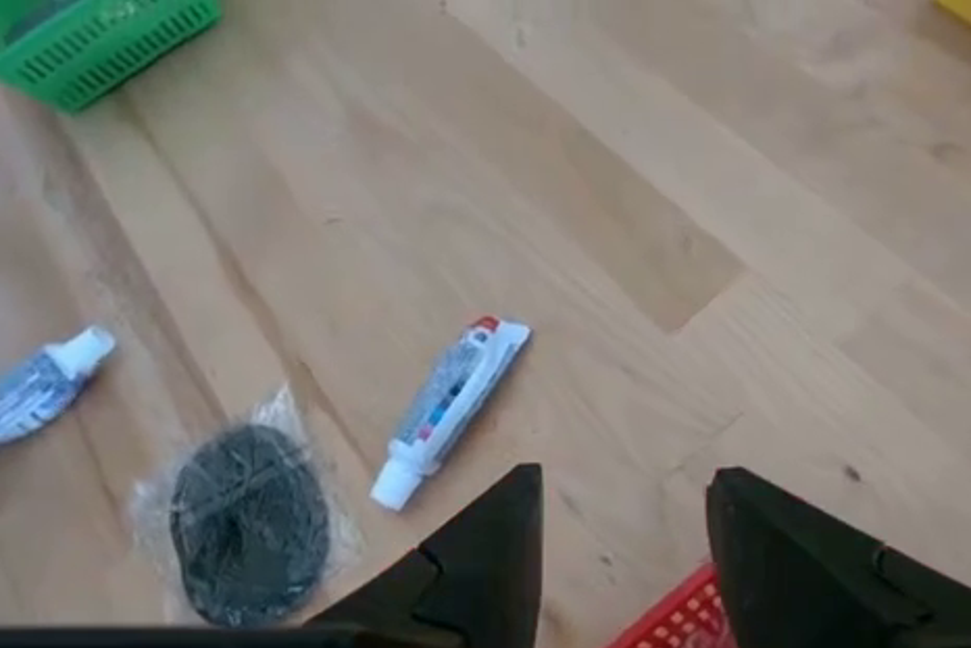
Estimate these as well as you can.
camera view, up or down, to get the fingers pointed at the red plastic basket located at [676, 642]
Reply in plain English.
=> It has to go down to point at the red plastic basket located at [676, 642].
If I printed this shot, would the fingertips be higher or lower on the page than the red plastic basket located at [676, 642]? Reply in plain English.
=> In the shot, the fingertips appear higher than the red plastic basket located at [676, 642].
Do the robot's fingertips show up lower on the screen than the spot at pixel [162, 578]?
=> No.
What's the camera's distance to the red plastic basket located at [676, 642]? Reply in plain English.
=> 23.3 cm.
